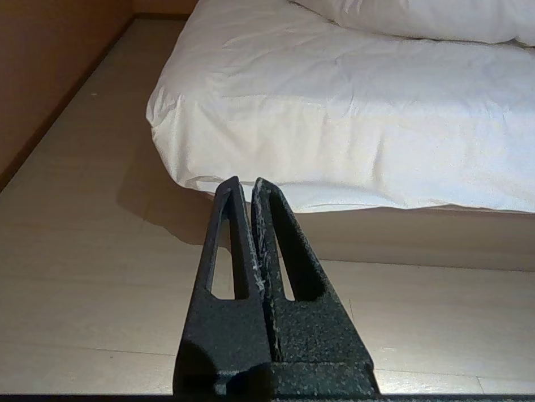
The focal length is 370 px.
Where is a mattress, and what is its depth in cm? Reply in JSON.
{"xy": [376, 120], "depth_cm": 72.8}
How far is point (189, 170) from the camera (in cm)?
85.9
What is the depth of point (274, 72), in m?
0.77
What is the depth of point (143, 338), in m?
0.93
